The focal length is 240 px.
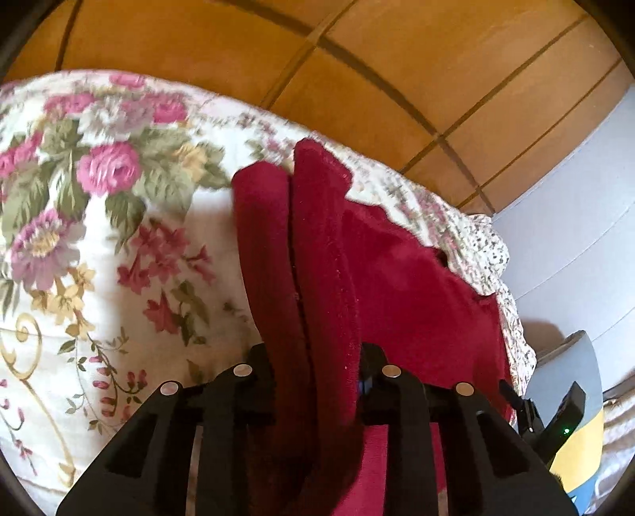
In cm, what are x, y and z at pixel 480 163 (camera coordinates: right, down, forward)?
(51.3, -32.2, 60.0)

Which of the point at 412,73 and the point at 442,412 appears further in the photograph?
the point at 412,73

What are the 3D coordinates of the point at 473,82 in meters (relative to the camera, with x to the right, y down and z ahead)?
(0.337, -0.396, 0.336)

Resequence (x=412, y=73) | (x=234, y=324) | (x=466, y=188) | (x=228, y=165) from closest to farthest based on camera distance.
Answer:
(x=234, y=324) → (x=228, y=165) → (x=412, y=73) → (x=466, y=188)

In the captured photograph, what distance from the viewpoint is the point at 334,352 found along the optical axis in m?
0.08

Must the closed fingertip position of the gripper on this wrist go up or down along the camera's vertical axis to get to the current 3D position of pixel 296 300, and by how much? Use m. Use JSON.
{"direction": "up", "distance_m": 0.021}

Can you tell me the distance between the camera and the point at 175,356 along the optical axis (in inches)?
3.90

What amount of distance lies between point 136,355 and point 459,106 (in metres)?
0.65

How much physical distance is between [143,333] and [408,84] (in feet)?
1.70

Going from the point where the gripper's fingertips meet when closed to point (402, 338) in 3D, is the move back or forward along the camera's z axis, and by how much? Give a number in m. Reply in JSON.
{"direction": "forward", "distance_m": 0.035}

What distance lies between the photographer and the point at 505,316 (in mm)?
577

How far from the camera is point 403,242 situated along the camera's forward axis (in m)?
0.20

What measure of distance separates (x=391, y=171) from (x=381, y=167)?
0.04m

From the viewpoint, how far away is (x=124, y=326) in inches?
3.53

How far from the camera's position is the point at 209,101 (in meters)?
0.23

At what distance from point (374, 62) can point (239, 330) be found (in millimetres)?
435

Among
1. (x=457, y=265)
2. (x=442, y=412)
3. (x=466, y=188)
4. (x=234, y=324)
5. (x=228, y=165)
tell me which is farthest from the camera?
(x=466, y=188)

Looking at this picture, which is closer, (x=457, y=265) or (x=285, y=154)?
(x=285, y=154)

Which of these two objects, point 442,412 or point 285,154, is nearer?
point 442,412

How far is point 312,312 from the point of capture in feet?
0.30

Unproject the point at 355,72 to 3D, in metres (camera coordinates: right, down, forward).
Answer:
(0.062, -0.321, 0.313)

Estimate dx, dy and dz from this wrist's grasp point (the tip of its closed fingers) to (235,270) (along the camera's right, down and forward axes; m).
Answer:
(-0.051, -0.031, 0.015)

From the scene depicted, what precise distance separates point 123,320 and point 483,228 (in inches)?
43.03

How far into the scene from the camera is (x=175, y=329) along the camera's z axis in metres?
0.11

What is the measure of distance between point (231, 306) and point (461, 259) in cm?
55.1

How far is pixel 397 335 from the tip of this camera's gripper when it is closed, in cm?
7.0

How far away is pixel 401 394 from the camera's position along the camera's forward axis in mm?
65
